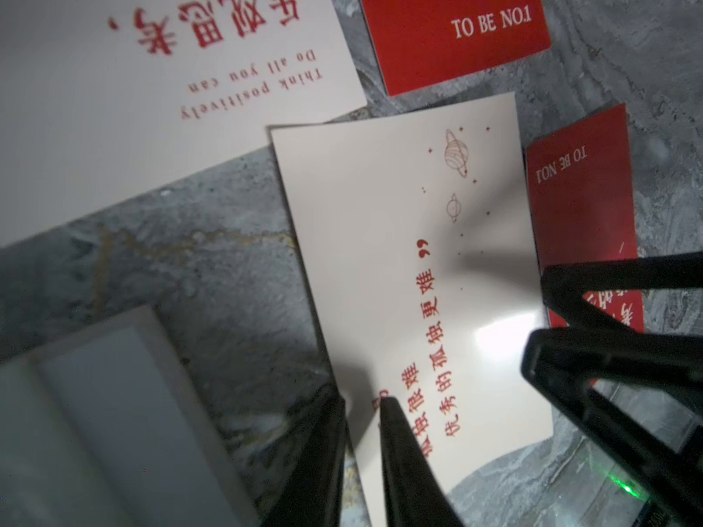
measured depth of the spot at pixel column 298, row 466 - 0.069 meters
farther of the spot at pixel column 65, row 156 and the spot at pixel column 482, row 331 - the spot at pixel column 482, row 331
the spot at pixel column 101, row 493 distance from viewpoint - 0.072 meters
